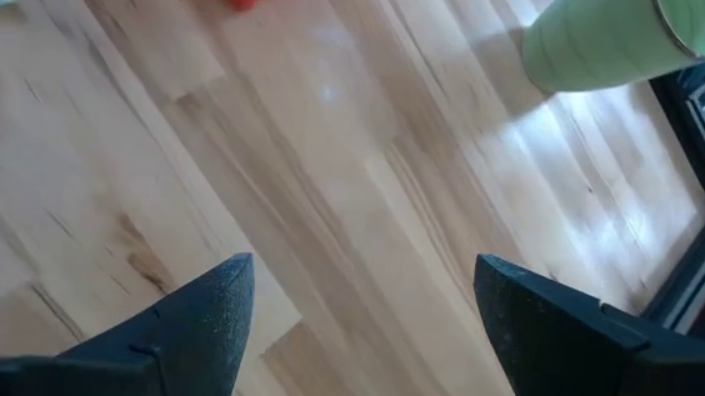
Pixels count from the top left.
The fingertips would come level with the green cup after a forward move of 17.1 centimetres.
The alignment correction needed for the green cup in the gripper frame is 17.2 centimetres to the right and 6.9 centimetres up.
